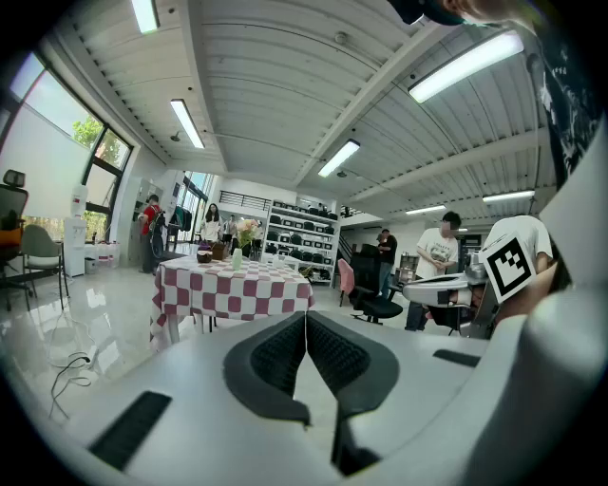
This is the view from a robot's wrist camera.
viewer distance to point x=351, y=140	1.71 m
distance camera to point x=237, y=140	2.36 m
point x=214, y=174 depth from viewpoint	3.40 m
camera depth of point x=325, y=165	2.44 m
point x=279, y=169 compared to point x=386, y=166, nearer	Point x=386, y=166
